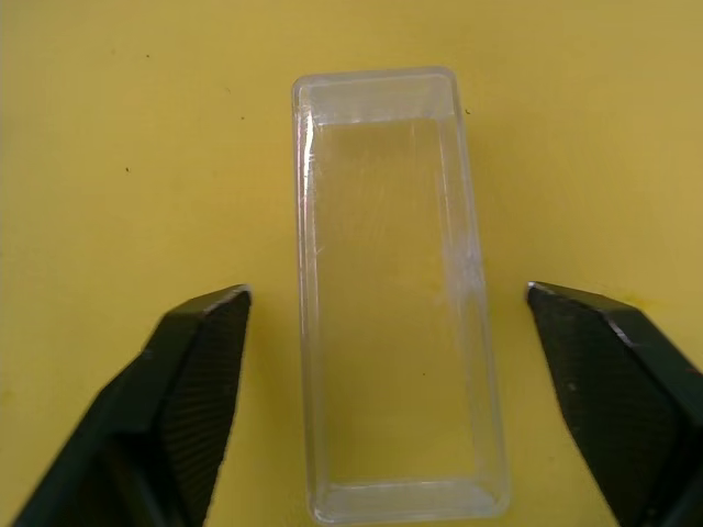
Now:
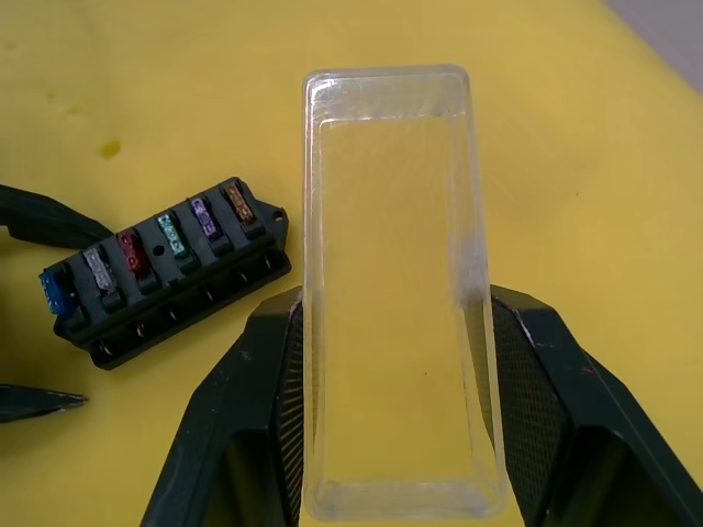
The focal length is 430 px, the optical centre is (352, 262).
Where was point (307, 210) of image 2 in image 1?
moved
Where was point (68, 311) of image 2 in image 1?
out of view
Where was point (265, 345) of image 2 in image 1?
on the gripper
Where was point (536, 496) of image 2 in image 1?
on the gripper
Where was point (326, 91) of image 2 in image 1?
moved
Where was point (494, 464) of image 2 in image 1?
on the gripper
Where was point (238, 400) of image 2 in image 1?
on the gripper
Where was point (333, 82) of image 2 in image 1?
moved
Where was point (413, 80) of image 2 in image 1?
moved
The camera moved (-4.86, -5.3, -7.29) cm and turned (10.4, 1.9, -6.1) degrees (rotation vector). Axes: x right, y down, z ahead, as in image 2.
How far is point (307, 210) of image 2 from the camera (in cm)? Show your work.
In image 1: it moved, so can't triangulate
Estimated depth ≈ 9.8 cm
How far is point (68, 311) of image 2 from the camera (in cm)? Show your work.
In image 1: out of view, so can't triangulate
Estimated depth ≈ 16.0 cm
